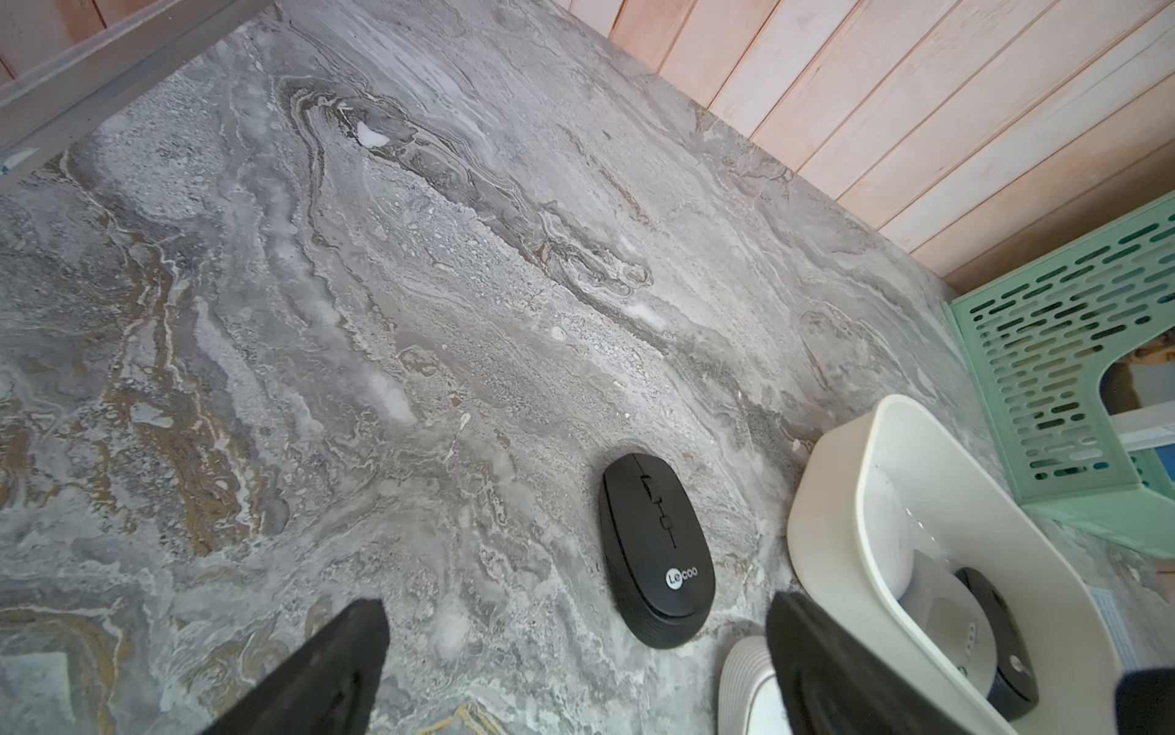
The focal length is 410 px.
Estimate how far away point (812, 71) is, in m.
0.44
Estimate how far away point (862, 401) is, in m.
0.39
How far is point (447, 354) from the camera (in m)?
0.24
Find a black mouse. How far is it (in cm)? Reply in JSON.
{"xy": [658, 562], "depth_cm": 21.0}
